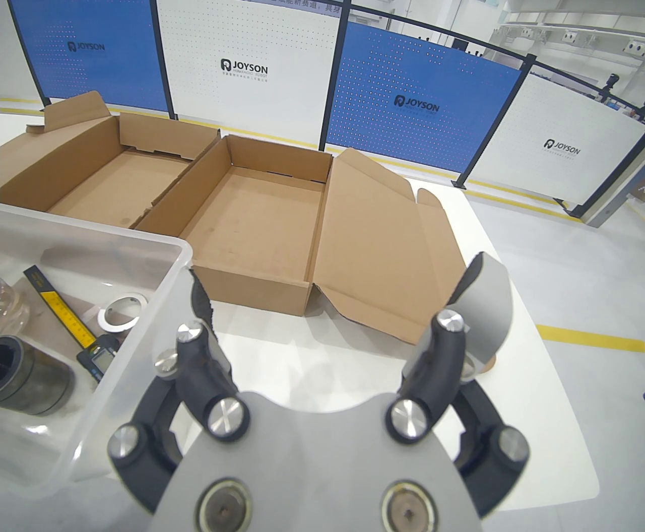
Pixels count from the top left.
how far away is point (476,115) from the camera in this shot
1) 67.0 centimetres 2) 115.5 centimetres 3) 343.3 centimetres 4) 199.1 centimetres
4) 199.1 centimetres
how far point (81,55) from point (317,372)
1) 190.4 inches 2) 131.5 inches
2) 131.5 inches
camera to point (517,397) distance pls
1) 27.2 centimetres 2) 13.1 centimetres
1) 27.2 centimetres
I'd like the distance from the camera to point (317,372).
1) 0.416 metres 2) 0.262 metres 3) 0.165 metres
2) 0.262 metres
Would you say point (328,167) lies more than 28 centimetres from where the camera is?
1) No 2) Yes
2) Yes
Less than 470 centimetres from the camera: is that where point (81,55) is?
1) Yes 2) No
1) Yes
